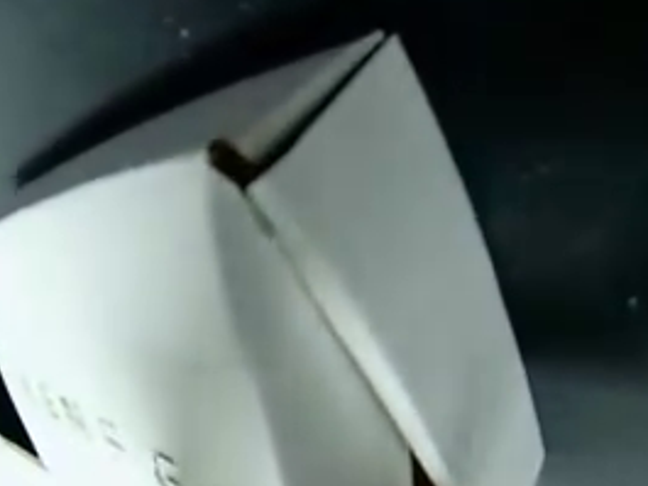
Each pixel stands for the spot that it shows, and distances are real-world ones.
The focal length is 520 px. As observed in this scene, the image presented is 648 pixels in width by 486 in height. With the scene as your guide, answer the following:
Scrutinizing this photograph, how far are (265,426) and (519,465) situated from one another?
0.292ft

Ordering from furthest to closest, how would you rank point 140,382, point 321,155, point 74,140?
point 74,140 > point 140,382 > point 321,155

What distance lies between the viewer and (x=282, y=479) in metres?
0.071

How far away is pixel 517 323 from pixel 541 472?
8.6cm

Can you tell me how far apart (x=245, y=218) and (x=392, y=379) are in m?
0.036

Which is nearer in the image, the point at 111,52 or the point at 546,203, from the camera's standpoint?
the point at 546,203

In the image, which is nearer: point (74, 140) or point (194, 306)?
point (194, 306)

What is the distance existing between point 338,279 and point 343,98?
0.081ft

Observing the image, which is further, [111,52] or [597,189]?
[111,52]

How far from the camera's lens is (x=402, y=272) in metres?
0.078

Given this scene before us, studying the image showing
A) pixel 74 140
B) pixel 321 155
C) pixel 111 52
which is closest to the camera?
pixel 321 155

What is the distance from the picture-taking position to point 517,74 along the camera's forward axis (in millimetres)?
70

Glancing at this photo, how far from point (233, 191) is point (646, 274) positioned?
2.91 inches

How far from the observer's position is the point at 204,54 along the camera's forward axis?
3.81 inches

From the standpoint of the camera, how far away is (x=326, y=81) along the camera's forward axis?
7.0 centimetres

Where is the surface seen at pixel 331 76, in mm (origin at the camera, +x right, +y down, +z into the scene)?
(1, -24, 70)

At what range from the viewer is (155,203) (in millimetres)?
67

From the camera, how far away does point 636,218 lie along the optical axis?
75 millimetres

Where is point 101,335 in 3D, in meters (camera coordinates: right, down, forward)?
(-0.043, 0.017, 0.091)

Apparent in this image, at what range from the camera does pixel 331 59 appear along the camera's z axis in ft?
0.238

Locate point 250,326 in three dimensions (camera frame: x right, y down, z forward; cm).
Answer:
(-1.0, 1.1, 6.6)

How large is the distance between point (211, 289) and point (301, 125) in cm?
2.4

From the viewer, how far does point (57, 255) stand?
9.4cm
